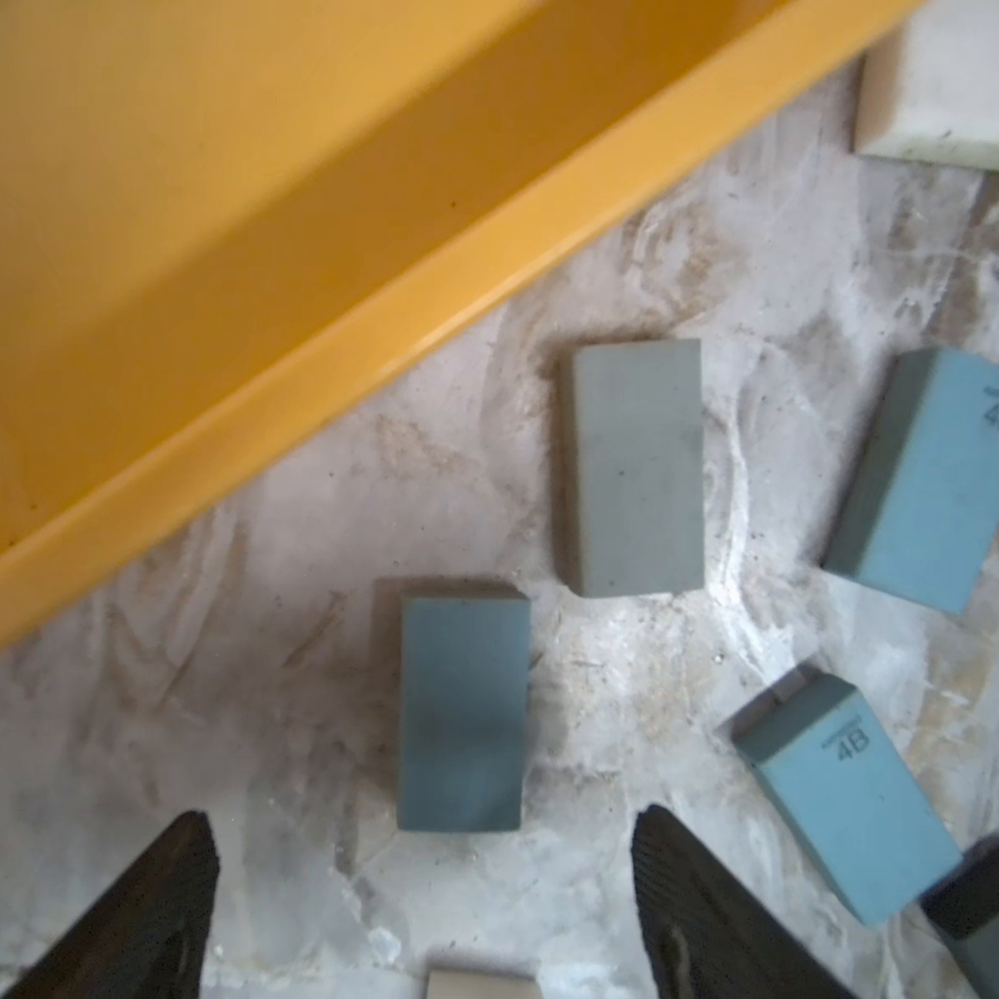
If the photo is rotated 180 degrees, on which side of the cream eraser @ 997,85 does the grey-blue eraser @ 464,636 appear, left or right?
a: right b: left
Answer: a: right
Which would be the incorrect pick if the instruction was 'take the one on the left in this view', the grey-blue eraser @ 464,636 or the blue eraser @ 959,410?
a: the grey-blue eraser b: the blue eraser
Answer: b: the blue eraser
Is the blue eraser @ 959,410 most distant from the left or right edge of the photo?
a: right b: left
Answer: b: left
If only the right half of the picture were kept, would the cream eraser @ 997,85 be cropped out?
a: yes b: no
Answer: b: no
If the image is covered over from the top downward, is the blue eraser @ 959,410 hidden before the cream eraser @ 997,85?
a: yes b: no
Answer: b: no
